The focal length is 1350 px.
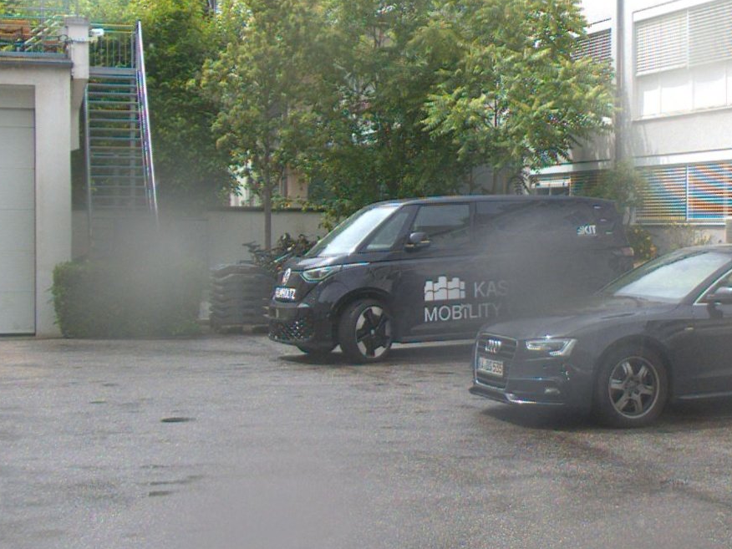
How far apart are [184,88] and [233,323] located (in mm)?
13178

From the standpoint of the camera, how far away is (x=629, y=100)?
2965 cm

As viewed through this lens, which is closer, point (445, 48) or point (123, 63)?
point (445, 48)

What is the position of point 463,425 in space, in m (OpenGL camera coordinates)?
(0.77, -1.14, -10.67)

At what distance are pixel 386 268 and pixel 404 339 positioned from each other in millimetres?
834

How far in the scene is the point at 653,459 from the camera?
913cm

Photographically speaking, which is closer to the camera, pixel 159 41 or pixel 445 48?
pixel 445 48

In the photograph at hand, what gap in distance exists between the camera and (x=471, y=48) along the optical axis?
27.9m

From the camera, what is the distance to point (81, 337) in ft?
63.2

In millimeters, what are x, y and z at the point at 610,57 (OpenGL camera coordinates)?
(5587, 4750, -30501)

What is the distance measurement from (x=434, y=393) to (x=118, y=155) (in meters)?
20.7

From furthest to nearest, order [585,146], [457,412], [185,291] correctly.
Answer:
[585,146] > [185,291] > [457,412]

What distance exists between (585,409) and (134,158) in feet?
59.1

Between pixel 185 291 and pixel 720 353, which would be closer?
pixel 720 353

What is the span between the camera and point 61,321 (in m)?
19.3

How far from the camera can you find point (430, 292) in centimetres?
1613

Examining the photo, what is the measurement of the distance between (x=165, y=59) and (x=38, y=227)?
39.9ft

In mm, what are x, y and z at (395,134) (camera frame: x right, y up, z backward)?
(630, 2872, -28941)

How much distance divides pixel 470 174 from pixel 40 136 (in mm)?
13331

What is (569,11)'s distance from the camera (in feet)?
93.7

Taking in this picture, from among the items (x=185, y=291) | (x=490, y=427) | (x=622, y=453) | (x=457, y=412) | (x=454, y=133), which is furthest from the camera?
(x=454, y=133)

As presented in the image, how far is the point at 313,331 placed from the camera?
1578 cm

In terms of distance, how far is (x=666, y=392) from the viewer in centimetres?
1069
